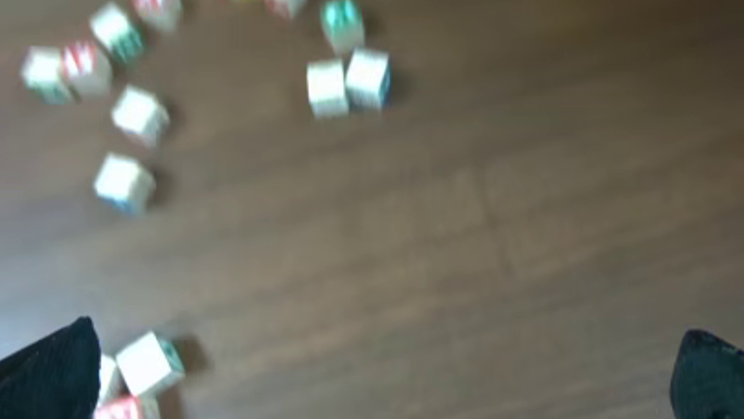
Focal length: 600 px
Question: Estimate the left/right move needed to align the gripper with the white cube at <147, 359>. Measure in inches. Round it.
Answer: Left 7 in

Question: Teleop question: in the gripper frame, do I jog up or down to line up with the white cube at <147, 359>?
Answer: Down

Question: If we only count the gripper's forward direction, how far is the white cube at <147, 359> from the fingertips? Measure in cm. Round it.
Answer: 24 cm

